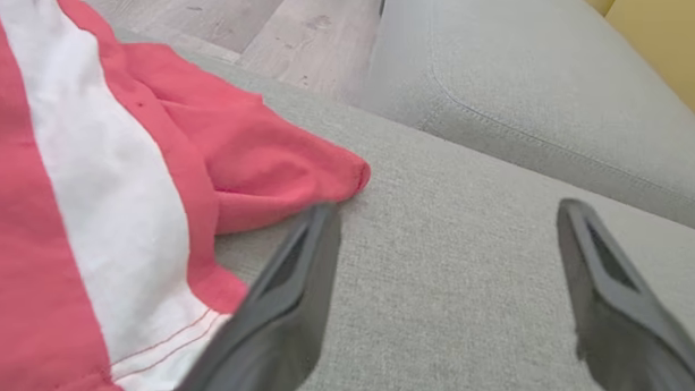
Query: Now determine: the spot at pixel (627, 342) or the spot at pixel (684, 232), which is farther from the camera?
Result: the spot at pixel (684, 232)
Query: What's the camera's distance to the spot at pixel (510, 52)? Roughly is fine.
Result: 723 millimeters
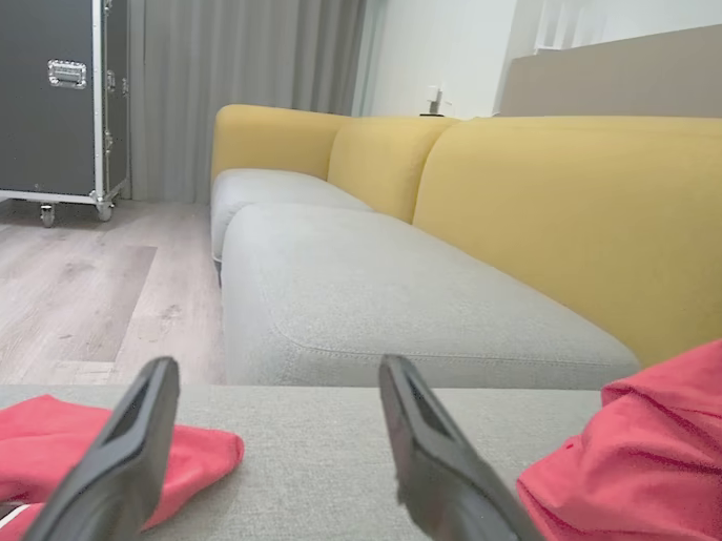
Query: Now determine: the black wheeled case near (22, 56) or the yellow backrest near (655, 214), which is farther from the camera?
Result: the black wheeled case
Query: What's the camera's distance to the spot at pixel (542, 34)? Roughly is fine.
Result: 1876 millimeters
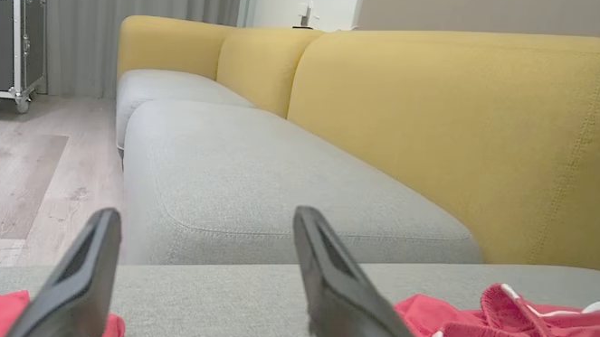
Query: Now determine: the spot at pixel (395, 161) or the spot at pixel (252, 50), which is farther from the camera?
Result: the spot at pixel (252, 50)
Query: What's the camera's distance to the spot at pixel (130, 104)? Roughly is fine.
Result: 1660 millimeters
